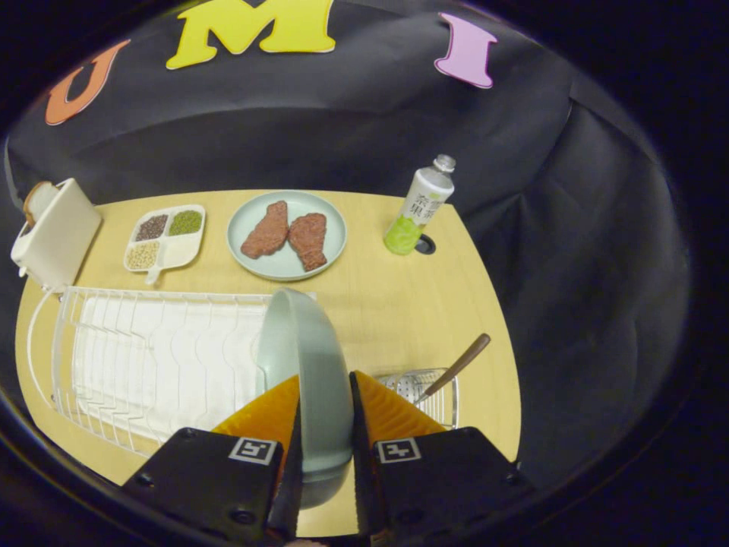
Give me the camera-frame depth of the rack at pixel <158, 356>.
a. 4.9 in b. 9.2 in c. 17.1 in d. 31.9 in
b

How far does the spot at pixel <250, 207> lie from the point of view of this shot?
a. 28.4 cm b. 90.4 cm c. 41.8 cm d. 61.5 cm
c

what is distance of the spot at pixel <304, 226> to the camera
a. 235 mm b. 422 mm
b

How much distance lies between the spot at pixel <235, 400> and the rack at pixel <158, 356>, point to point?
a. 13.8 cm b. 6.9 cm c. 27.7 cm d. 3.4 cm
a

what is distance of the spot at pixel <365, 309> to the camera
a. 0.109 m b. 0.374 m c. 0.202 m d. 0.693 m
b

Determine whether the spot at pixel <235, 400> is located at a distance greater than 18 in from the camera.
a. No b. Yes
a

